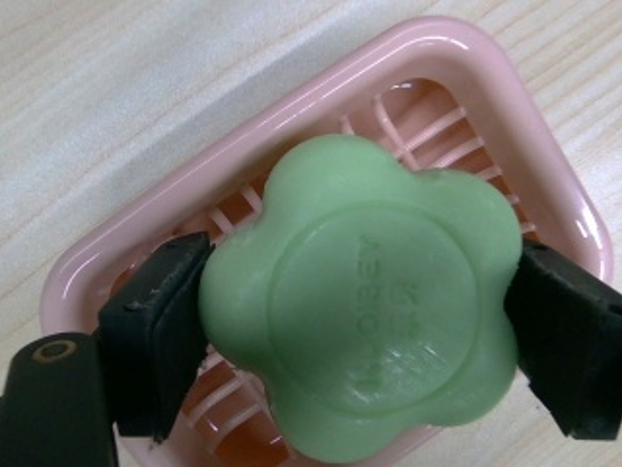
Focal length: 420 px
- range to the pink soap dish seen at (486, 88): 3.9 in
- depth reading for the green soap seen at (362, 296): 2.9 in
- point-to-point distance the green soap seen at (362, 296)–the pink soap dish seen at (486, 88): 2.4 in
- closer to camera (the point at (341, 74) vs the point at (619, 261)): the point at (341, 74)
- camera proximity the point at (541, 331) vs the point at (49, 215): the point at (541, 331)
